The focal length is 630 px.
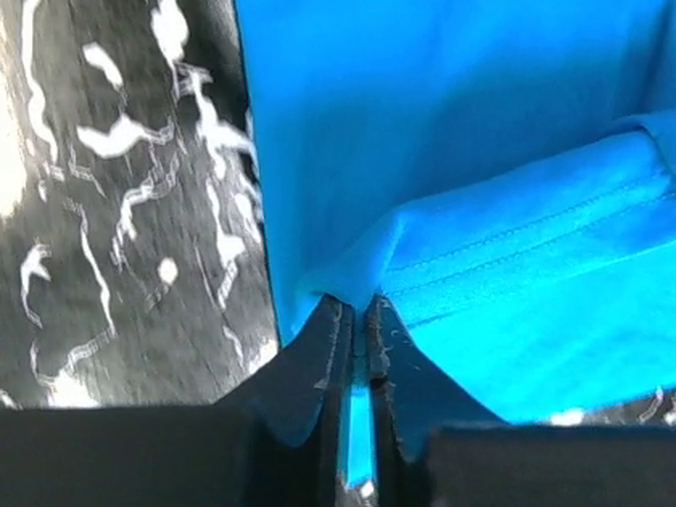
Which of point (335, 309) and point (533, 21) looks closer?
point (335, 309)

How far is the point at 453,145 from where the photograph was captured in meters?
0.199

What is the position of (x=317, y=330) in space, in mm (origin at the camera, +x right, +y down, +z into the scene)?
(-3, 14, 113)

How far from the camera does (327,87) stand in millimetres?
179

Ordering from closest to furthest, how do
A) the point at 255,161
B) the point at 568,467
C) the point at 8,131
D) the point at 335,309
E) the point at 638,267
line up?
the point at 568,467
the point at 335,309
the point at 8,131
the point at 255,161
the point at 638,267

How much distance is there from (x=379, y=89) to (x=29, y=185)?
102 millimetres

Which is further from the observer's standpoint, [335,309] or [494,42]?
[494,42]

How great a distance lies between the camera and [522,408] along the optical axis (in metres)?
0.272

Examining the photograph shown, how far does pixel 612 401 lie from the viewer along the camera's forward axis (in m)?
0.283

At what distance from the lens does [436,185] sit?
205 mm

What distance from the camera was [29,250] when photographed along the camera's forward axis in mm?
188

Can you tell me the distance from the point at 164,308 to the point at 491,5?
140mm

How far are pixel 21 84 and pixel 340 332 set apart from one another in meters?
0.112

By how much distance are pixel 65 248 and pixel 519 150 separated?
146mm

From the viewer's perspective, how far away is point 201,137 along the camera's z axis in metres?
0.182

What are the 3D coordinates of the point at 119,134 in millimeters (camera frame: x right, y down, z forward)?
(-60, -33, 176)

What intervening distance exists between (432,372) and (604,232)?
0.097 meters

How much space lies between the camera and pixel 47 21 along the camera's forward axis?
0.510 feet

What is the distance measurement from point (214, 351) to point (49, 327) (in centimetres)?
5.5

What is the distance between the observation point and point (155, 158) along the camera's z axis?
182mm

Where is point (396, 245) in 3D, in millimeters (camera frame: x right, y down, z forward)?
(14, -2, 144)

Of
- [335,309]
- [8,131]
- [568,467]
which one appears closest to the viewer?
[568,467]

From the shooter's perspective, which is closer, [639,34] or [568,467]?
[568,467]
